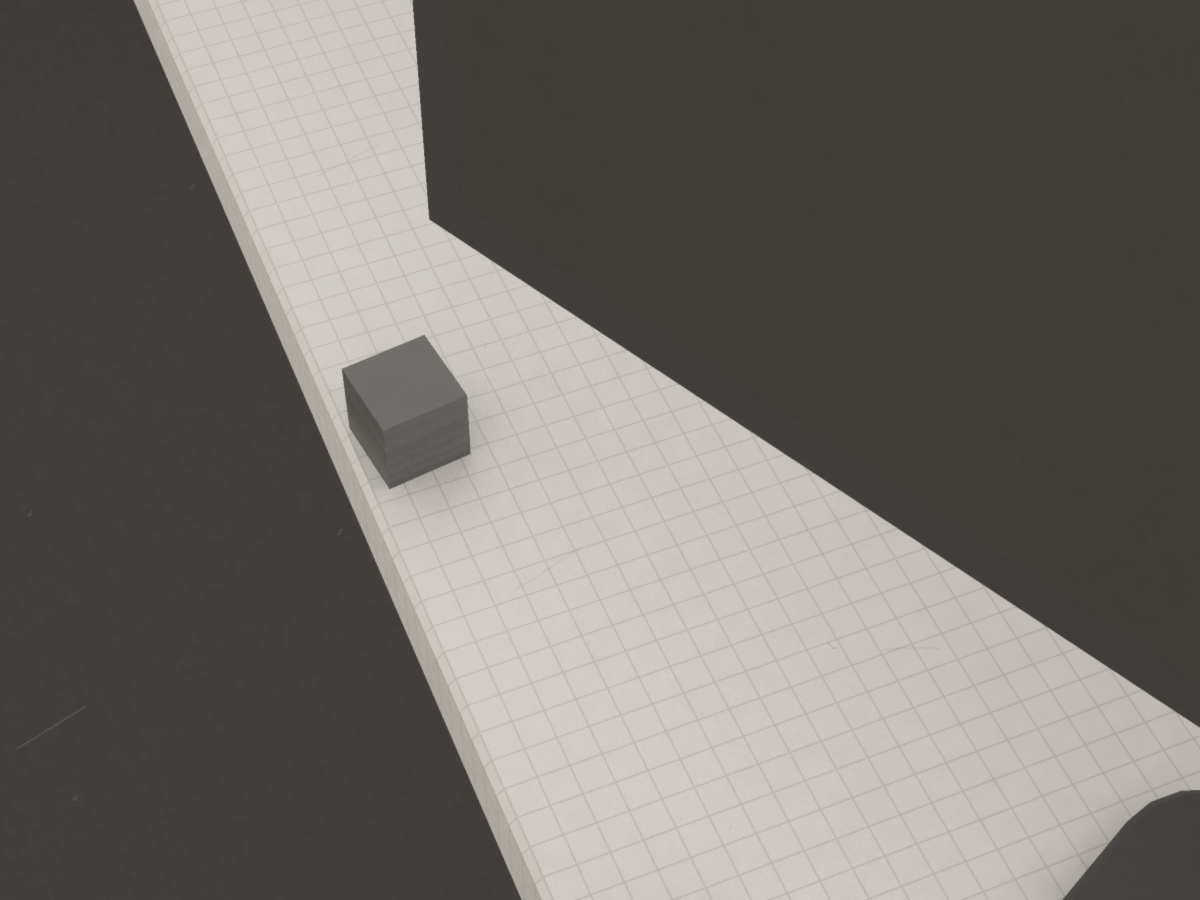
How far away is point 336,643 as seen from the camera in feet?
4.504

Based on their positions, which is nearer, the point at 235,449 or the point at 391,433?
the point at 391,433

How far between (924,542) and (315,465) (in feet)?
3.695

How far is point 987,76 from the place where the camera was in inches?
11.36

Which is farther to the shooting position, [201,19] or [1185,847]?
[201,19]

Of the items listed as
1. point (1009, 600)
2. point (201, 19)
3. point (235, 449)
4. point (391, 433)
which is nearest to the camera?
point (1009, 600)

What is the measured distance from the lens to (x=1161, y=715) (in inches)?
20.42

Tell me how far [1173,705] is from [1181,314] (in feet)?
0.266

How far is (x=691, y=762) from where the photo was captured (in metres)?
0.510

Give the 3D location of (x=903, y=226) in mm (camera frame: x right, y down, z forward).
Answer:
(45, -33, 319)

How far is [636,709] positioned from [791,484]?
0.080 meters

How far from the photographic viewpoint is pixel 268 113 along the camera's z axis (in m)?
0.650

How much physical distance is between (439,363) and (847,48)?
0.266 meters

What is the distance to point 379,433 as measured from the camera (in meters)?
0.546

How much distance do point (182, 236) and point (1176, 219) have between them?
1378 mm

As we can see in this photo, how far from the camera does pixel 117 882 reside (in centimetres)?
126.6

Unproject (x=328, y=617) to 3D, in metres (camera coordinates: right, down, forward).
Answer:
(-0.173, 0.107, 1.385)

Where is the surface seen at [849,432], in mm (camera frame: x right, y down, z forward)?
(41, -3, 360)

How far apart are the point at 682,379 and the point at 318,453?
3.621ft

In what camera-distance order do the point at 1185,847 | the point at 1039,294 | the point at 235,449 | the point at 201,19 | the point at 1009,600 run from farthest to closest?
1. the point at 235,449
2. the point at 201,19
3. the point at 1185,847
4. the point at 1009,600
5. the point at 1039,294

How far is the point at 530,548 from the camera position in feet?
1.800

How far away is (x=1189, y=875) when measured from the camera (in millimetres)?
481
